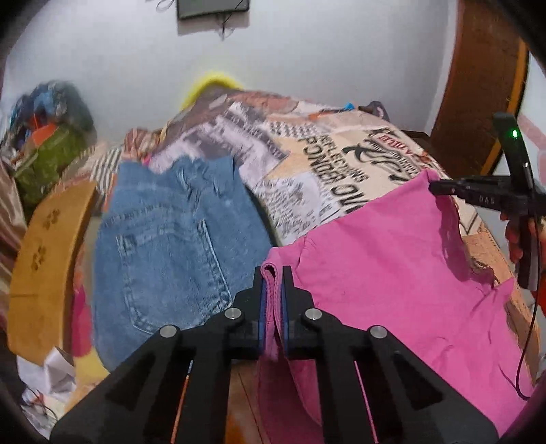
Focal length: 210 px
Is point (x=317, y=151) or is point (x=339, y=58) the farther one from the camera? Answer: point (x=339, y=58)
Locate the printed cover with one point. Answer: (x=328, y=161)
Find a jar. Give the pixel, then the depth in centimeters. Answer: not visible
